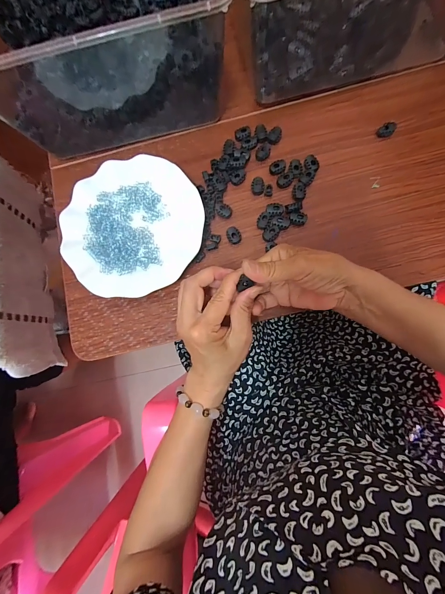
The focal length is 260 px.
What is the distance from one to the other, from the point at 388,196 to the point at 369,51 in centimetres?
18.0

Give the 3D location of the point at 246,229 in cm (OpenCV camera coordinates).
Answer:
(3.2, -9.0, 34.5)

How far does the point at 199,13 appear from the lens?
0.230 metres

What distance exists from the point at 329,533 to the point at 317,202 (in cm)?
33.9

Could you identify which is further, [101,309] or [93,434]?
[93,434]

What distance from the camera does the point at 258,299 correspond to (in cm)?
30.8

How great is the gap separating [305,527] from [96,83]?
554 millimetres

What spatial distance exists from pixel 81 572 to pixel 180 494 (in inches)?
10.59

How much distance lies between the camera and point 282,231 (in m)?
0.338

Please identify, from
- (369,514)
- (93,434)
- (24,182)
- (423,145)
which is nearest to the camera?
(369,514)

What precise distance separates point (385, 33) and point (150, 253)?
0.404 metres

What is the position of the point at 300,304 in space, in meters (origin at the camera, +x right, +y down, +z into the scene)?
(0.088, 0.009, 0.294)

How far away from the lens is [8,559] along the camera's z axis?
452 millimetres

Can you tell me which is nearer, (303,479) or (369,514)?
(369,514)

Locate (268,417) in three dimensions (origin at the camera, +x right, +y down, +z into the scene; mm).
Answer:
(68, 177, 381)

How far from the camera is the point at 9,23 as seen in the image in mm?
321

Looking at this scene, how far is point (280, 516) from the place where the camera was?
0.210 metres

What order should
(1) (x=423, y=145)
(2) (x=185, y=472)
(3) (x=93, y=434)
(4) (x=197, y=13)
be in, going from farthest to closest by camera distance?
(3) (x=93, y=434), (1) (x=423, y=145), (2) (x=185, y=472), (4) (x=197, y=13)

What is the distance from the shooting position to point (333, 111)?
1.205 feet

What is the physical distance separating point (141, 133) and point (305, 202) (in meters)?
0.247

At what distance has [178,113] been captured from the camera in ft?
1.150

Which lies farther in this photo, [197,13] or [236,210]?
[236,210]

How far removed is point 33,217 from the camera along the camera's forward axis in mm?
519
